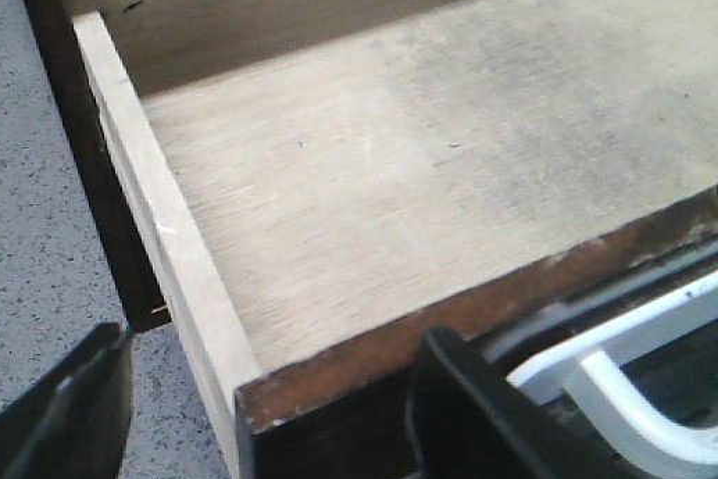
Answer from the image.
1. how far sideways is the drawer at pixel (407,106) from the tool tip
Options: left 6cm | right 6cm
right 6cm
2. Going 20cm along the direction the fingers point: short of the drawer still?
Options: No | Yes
No
